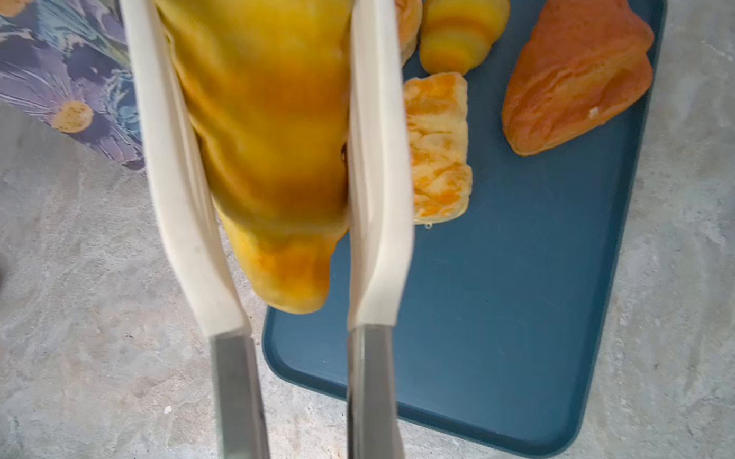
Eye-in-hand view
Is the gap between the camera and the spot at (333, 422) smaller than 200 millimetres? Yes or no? No.
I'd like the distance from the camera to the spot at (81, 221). 360 millimetres from the camera.
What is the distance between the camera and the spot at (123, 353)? About 331 millimetres.
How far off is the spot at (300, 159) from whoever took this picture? 93 millimetres or so.
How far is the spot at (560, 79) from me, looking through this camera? I'd say 309 millimetres.
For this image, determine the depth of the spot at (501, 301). Roughly 318 millimetres from the viewpoint.
